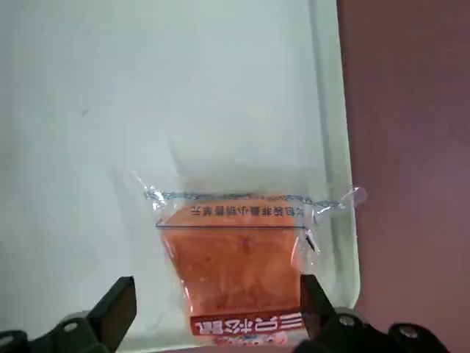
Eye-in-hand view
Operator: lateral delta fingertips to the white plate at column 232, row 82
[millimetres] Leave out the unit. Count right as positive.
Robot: 6
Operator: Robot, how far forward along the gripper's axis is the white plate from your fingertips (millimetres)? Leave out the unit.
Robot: 42
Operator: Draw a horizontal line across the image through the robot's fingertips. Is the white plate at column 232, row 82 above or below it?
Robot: above
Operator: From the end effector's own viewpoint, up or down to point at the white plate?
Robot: up
